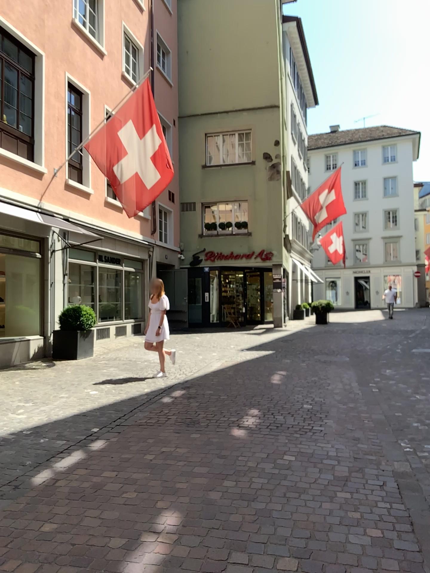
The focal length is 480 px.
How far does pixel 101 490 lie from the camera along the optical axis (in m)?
3.39

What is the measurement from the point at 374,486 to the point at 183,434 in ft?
6.01

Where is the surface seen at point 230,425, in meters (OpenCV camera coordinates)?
(0.15, 1.39, 4.77)

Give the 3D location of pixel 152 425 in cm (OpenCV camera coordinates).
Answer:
(-65, 144, 493)

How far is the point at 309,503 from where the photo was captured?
10.4ft

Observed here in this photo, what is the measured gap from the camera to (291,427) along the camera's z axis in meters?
4.63

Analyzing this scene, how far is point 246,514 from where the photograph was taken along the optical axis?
297cm

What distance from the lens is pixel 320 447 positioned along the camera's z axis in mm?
4145

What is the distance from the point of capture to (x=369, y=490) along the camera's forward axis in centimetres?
339

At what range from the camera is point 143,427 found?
16.0ft

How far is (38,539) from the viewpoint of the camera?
2.70 m

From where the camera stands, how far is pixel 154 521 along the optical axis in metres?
2.88

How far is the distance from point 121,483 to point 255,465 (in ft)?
3.42

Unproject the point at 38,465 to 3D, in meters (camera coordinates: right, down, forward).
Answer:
(-1.45, 1.48, 3.94)
